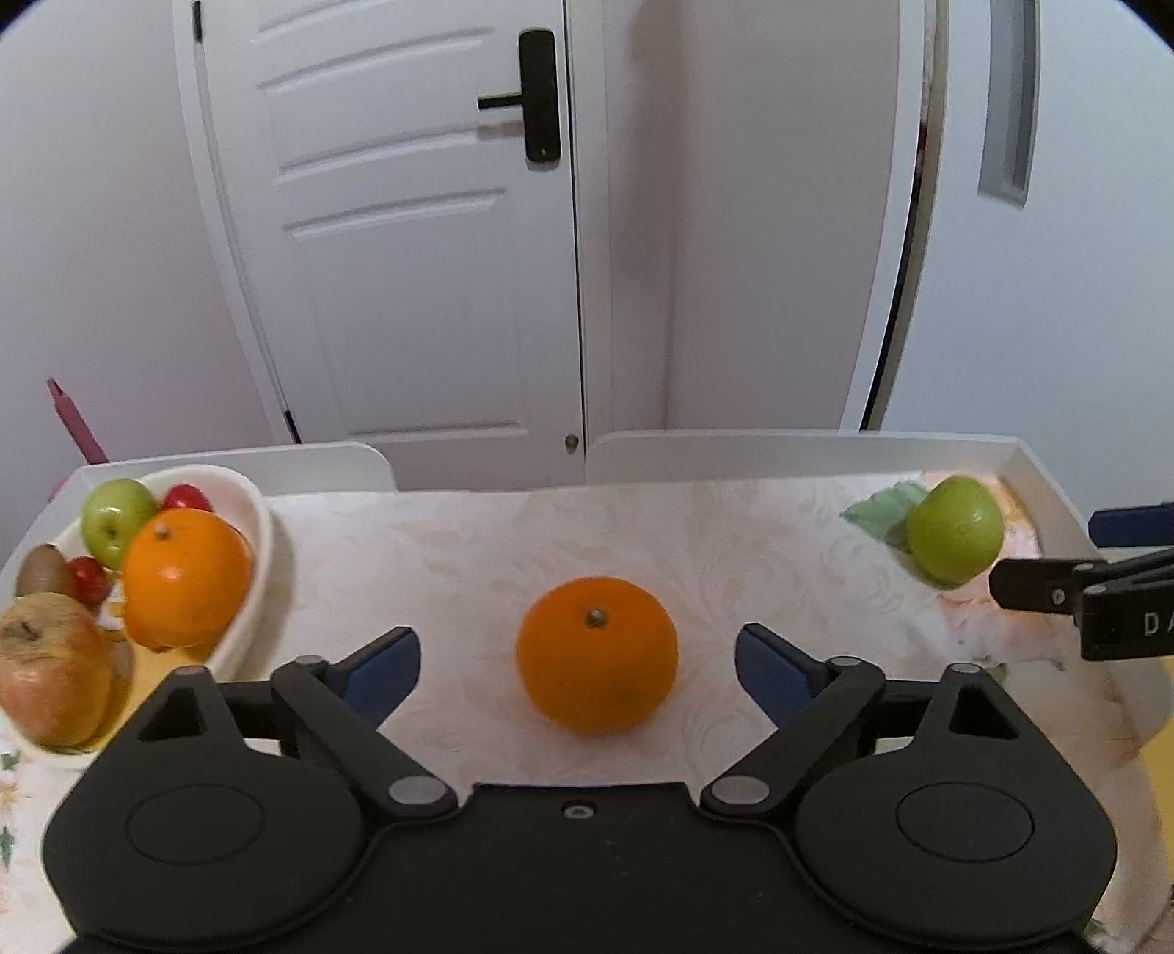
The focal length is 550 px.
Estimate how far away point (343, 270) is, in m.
1.011
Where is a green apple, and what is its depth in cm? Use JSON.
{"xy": [955, 528], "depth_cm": 20.9}
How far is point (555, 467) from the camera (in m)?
1.378
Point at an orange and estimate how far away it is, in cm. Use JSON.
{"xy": [596, 643], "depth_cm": 17.3}
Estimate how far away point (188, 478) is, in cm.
26.5
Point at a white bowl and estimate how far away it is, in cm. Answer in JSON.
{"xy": [234, 494], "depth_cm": 25.6}
